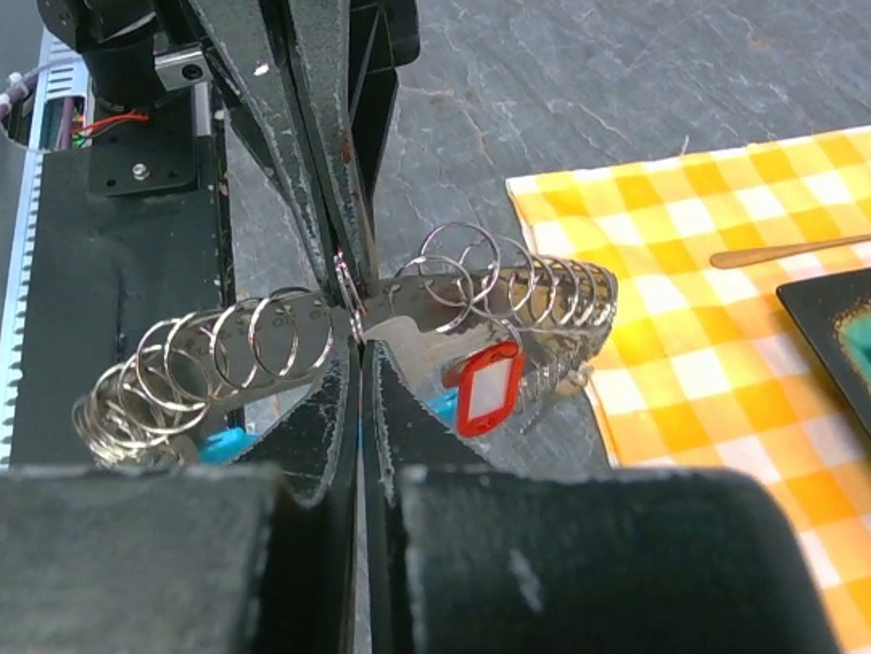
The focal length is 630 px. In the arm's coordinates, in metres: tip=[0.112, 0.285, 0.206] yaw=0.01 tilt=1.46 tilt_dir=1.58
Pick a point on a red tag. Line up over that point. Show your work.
Red tag: at (501, 356)
Going straight down, the gripper lands at: (360, 527)
Gap right in the image ≈ 0.038 m
Gap up in the image ≈ 0.010 m
Image right, in the arm's axes = (cos(yaw), sin(yaw)) = (cos(0.01), sin(0.01)) = (1.000, 0.010)
Image up, in the arm's axes = (-sin(yaw), cos(yaw)) = (-0.010, 1.000)
Move = gap right × image right + gap up × image up = 0.038 × (1.000, 0.010) + 0.010 × (-0.010, 1.000) = (0.038, 0.010) m
Target = tip + move = (0.112, 0.285) + (0.038, 0.010) = (0.150, 0.295) m
Distance to move = √(0.038² + 0.010²) = 0.039 m
Already lined up (within 0.02 m)? 0.039 ≥ 0.02, so no
